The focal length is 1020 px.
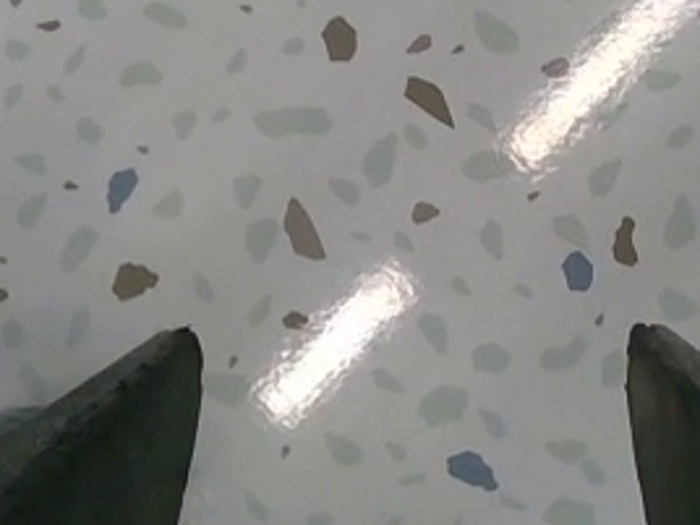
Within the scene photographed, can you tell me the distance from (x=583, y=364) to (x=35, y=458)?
32.2 centimetres

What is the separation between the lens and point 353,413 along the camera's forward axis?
0.417m

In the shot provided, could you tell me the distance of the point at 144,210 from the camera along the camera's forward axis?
1.419 feet

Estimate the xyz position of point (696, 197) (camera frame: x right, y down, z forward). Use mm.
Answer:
(136, -25, 389)

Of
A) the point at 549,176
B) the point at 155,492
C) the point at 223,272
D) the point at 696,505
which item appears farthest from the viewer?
the point at 223,272

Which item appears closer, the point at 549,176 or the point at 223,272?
the point at 549,176

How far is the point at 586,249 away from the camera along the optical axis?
398mm

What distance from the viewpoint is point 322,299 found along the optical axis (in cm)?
41.8

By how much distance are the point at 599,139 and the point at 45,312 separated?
0.238m

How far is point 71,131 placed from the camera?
43.8 centimetres

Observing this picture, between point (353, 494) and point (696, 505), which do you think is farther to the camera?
point (353, 494)

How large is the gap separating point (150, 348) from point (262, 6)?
30.6cm

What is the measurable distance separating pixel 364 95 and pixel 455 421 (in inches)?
5.36

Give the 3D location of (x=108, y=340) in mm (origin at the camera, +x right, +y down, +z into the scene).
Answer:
(-98, 31, 436)

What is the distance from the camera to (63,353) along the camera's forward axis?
17.30 inches

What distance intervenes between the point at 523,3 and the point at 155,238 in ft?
0.587

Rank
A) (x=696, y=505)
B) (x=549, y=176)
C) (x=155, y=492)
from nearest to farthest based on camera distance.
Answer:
(x=696, y=505), (x=155, y=492), (x=549, y=176)

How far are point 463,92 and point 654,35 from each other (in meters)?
0.080

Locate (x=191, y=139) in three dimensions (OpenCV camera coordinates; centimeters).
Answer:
(-6.4, -5.1, 42.8)

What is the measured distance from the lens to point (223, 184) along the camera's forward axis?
0.426m

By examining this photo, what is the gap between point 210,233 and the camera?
0.427m

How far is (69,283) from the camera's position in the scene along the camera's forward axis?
43.9 cm
